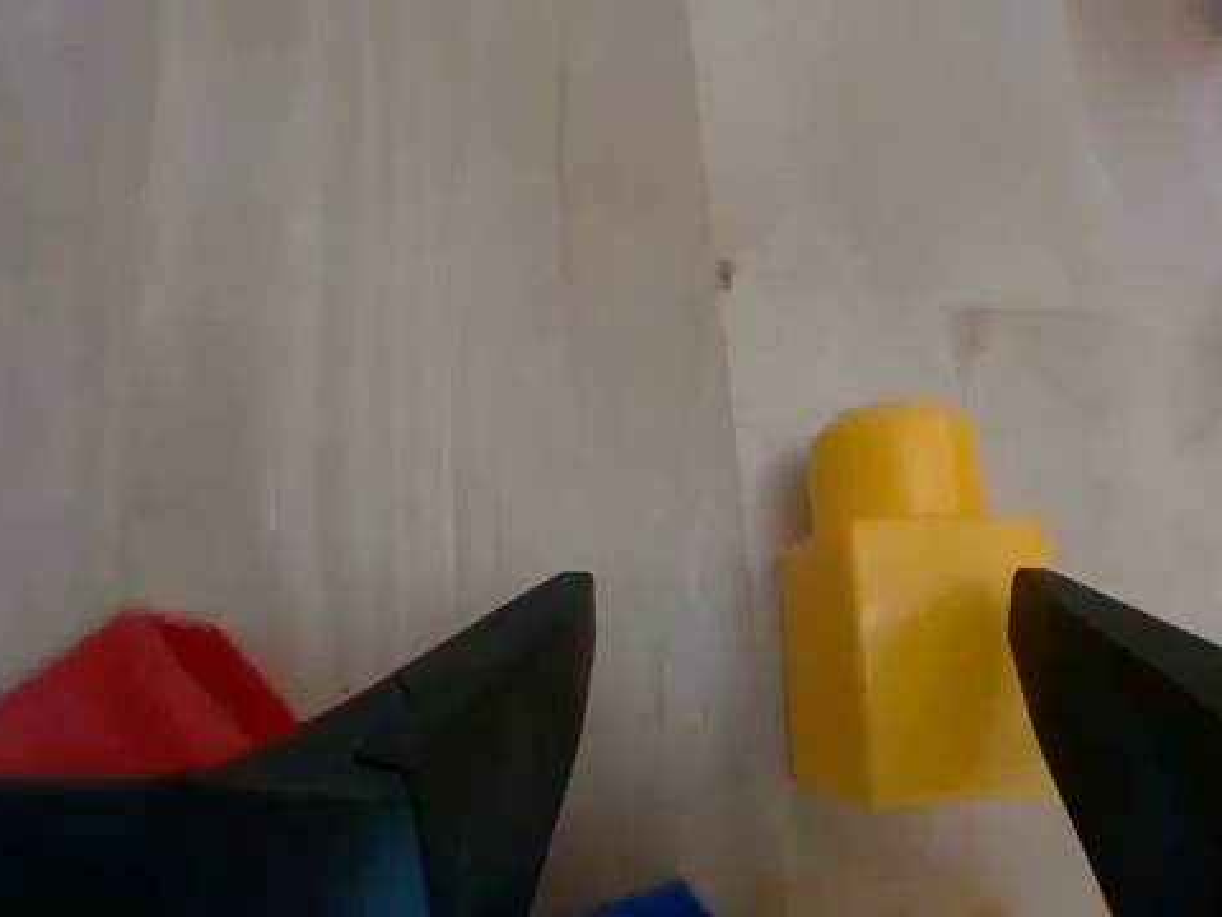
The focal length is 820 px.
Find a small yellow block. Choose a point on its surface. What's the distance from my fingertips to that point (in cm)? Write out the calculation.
Where the fingertips would meet: at (801, 603), depth ≈ 10.9 cm
Small yellow block: at (905, 612), depth ≈ 11.2 cm
Ahead = object depth − fingertip depth = 11.2 − 10.9 = 0.3 cm
Right of the fingertips ≈ 1.5 cm
Down from the fingertips ≈ 0.2 cm
Distance = √(ahead² + right² + down²) = √(0.3² + 1.5² + 0.2²) = 1.5 cm
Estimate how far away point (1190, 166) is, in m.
0.192
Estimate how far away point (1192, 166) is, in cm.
19.2
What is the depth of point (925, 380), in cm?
15.8
